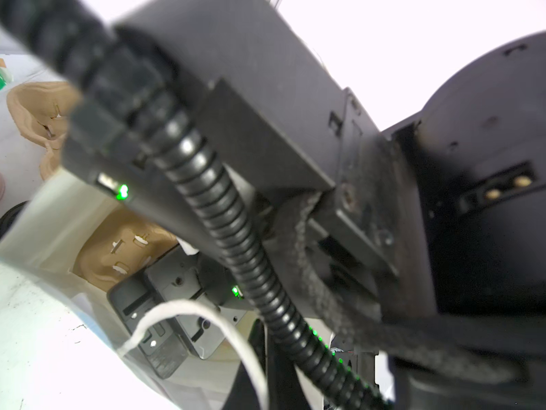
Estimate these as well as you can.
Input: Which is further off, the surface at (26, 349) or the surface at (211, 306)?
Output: the surface at (26, 349)
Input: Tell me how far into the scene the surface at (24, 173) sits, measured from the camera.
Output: 13.0 inches
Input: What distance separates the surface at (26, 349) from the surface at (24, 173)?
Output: 8.8 inches
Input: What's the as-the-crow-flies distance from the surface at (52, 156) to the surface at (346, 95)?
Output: 16.0 inches
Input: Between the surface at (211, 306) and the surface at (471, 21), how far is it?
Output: 22.8 inches
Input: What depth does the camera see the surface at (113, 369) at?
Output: 11.9 inches
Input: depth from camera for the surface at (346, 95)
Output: 2.9 inches
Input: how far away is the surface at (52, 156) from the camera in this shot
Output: 12.2 inches
